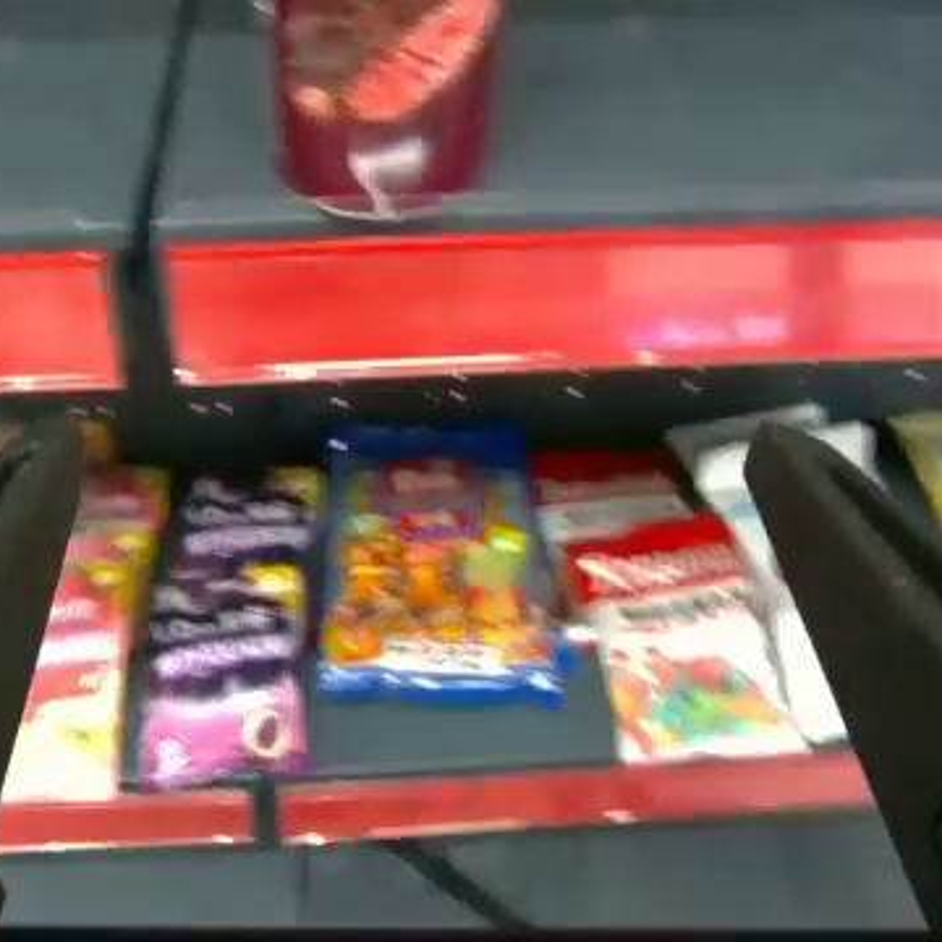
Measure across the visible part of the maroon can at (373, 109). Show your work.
Real size ≈ 5.9 cm
Edges: (278, 109), (490, 109)
Size in the image = 490 - 278 = 212 px
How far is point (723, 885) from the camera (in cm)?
93.7
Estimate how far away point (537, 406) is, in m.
0.743
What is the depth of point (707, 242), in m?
0.246
